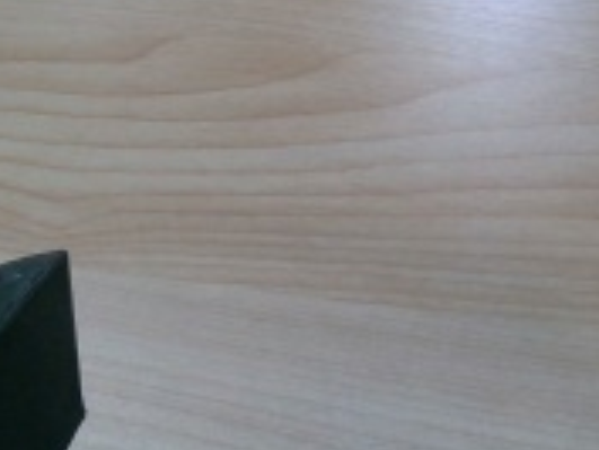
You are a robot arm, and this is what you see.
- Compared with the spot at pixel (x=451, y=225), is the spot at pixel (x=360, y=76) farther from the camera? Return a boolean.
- True
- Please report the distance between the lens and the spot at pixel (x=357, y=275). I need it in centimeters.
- 17.1 centimeters
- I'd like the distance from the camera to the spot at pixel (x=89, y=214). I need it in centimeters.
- 18.6 centimeters
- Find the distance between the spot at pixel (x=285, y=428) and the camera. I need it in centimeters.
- 15.0 centimeters
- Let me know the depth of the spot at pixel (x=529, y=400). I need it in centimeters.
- 15.1 centimeters
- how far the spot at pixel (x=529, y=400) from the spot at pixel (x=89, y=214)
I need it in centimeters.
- 11.3 centimeters
